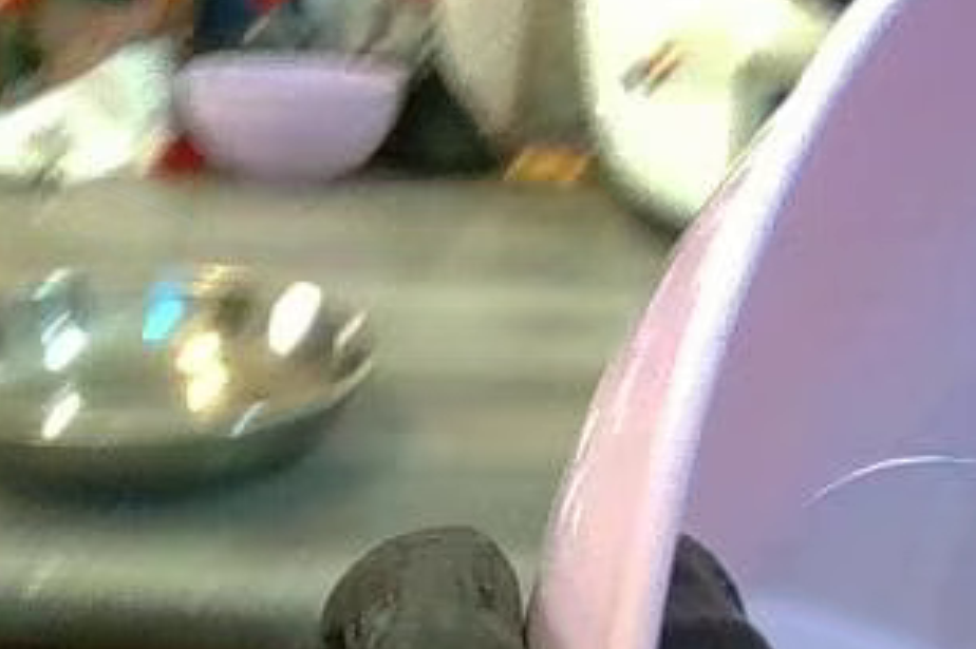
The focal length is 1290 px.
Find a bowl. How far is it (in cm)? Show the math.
Pixel: (293, 115)
Edges: (182, 117), (394, 117)
Apparent span = 394 - 182 = 212 px
True span ≈ 13.3 cm
Distance from the camera = focal length · true span / apparent span = 1290 · 13.3 / 212 = 80.9 cm
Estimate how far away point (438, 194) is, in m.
0.798
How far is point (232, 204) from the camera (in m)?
0.763
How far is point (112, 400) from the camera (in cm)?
43.8
